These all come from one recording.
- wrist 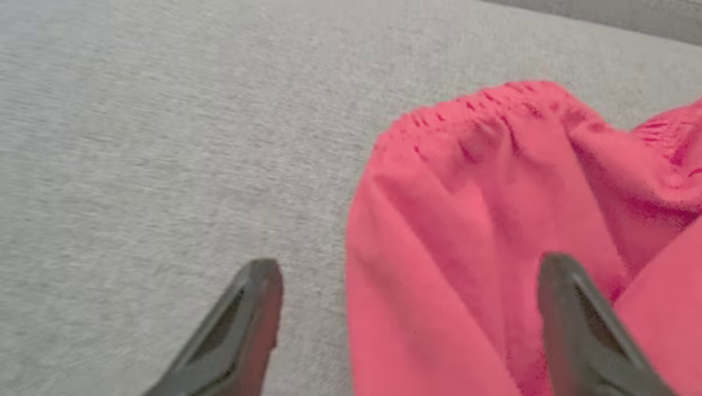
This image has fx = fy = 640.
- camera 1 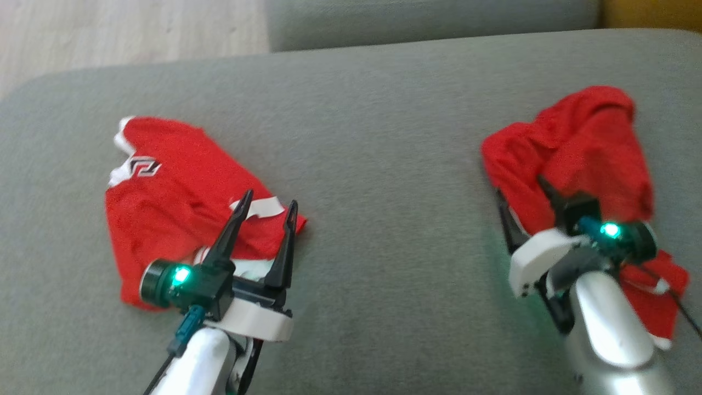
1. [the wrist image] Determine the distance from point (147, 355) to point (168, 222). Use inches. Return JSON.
{"result_in": 1.7}
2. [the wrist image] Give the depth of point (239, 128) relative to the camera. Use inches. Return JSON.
{"result_in": 8.7}
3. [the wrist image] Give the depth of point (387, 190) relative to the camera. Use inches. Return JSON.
{"result_in": 5.7}
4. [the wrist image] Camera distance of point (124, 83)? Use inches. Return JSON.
{"result_in": 9.3}
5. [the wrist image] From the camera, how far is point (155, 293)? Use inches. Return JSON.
{"result_in": 6.7}
